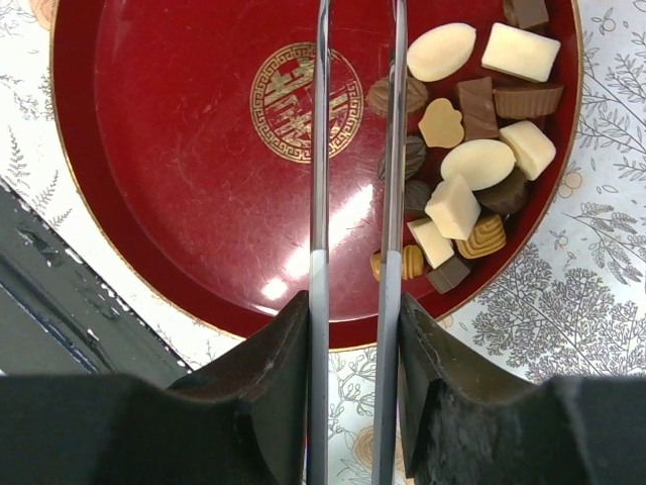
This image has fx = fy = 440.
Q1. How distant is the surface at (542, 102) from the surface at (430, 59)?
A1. Straight line: 64 millimetres.

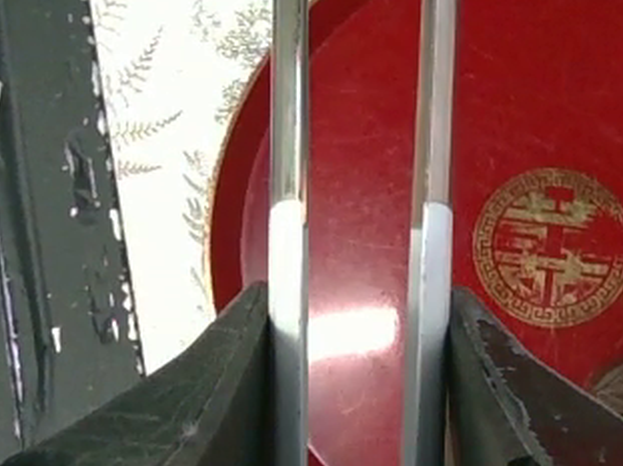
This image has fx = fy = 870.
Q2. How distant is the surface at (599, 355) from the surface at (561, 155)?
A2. Straight line: 90 millimetres.

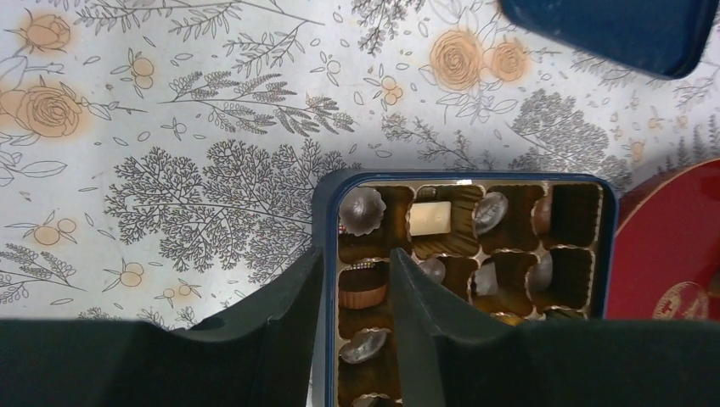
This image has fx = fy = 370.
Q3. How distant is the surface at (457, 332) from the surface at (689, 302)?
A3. Straight line: 398 millimetres.

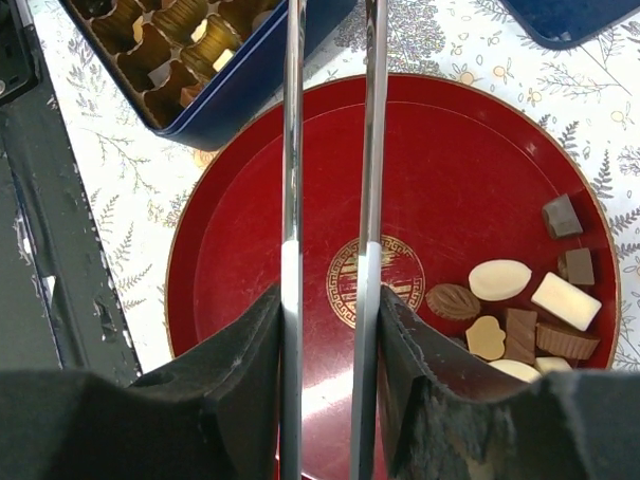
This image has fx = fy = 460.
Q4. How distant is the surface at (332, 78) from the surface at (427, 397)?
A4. Straight line: 345 millimetres.

